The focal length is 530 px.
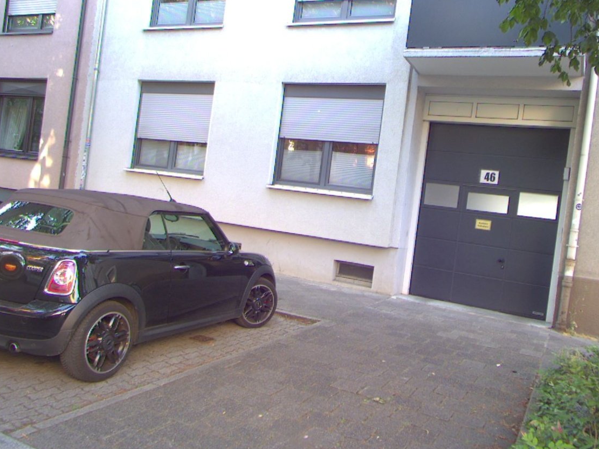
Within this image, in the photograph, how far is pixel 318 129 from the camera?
9832 millimetres

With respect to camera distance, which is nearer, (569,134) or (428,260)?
(569,134)

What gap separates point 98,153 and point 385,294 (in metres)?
7.42

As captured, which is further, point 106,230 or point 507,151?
point 507,151

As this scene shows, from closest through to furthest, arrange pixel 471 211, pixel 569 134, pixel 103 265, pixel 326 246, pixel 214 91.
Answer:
pixel 103 265 → pixel 569 134 → pixel 471 211 → pixel 326 246 → pixel 214 91

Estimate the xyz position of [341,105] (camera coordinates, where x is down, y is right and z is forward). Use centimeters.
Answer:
(-208, 77, 962)

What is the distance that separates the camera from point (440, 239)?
9248mm

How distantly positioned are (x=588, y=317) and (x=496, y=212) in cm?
221

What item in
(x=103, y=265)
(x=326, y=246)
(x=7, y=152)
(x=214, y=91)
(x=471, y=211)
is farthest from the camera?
(x=7, y=152)

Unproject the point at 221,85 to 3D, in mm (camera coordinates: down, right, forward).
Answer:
(-2668, -1530, 10814)

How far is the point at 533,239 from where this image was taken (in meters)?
8.52

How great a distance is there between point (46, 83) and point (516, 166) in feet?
36.1

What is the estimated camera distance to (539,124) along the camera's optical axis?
27.5 feet

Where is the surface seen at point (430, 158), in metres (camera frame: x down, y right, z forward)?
(-1.14, 2.36, 9.39)

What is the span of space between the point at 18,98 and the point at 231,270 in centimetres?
1124

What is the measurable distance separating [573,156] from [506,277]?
2156mm

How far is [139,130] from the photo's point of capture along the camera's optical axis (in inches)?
473

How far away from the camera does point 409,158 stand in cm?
894

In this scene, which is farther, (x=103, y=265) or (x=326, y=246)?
(x=326, y=246)

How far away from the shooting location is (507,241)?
868cm

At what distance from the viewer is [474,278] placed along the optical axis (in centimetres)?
892

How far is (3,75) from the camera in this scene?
562 inches

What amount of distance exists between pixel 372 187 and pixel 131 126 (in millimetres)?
5834
